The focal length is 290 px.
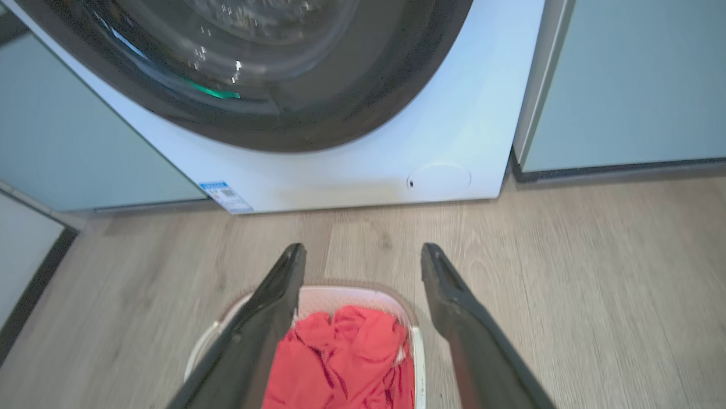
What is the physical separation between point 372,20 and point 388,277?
1.370 ft

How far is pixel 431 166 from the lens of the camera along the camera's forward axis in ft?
1.598

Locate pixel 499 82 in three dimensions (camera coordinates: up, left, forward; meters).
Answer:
(0.150, -0.168, 0.350)

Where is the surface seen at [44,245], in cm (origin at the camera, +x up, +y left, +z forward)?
(-12.1, 94.0, 78.6)

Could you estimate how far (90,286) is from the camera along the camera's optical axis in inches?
28.55

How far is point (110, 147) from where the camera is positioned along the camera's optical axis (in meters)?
0.524

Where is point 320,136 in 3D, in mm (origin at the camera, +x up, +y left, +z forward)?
(95, 59, 398)

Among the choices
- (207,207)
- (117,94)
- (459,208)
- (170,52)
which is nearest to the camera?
(170,52)

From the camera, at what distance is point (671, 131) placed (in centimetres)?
41.1

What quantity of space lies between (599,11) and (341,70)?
0.281 metres

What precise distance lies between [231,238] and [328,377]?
42.5 centimetres

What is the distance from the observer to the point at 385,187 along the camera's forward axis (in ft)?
1.794

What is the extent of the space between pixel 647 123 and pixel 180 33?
2.125 feet

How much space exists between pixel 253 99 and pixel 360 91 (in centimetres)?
15.2

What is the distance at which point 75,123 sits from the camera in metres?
0.474

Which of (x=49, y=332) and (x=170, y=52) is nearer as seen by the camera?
(x=170, y=52)

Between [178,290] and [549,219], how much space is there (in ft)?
2.635

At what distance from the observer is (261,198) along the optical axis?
24.47 inches

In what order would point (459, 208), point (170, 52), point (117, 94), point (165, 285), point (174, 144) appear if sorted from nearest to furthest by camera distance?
point (170, 52)
point (117, 94)
point (174, 144)
point (459, 208)
point (165, 285)

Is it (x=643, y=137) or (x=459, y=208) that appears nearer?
(x=643, y=137)

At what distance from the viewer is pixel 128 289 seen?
27.06 inches

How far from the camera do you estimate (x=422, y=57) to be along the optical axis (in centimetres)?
29.2

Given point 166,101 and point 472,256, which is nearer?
point 166,101
